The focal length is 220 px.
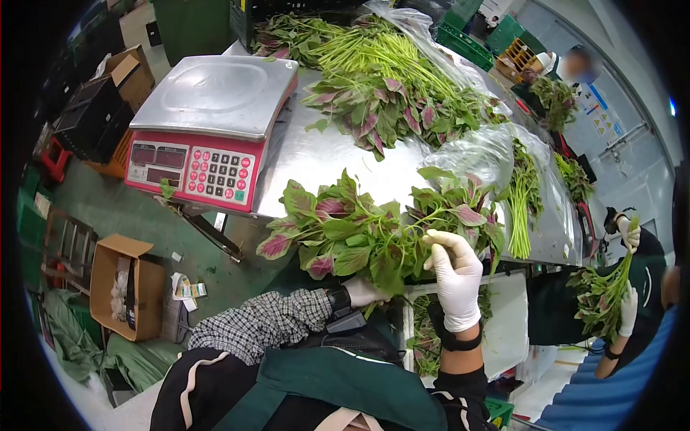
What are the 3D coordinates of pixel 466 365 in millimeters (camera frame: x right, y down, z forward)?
(170, 221, 241)

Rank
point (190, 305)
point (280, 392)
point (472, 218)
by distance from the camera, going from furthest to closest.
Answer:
1. point (190, 305)
2. point (472, 218)
3. point (280, 392)

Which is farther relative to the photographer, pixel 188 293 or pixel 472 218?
pixel 188 293

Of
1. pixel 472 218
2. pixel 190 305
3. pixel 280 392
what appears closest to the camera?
pixel 280 392

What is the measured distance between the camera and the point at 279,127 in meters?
0.419

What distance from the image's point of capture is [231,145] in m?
0.285

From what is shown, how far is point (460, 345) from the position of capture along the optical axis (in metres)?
0.249

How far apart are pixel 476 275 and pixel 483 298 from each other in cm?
89.6

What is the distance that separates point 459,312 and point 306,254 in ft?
0.807

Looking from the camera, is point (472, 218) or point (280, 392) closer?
point (280, 392)

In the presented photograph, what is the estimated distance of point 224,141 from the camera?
0.913ft

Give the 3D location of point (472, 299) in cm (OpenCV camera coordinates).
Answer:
(15.0, 10.3, 23.3)

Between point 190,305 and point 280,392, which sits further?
point 190,305

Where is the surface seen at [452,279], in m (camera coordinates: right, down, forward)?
(0.118, 0.075, 0.236)

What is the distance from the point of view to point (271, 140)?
1.329ft

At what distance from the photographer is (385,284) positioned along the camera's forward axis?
0.317 m

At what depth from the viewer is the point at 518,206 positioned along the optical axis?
1.694ft

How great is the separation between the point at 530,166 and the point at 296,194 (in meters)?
0.681

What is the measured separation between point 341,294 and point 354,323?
2.18 inches

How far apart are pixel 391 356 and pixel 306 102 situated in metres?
0.553

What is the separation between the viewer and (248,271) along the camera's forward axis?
1066 millimetres

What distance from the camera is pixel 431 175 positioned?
13.93 inches

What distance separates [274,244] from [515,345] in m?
1.075
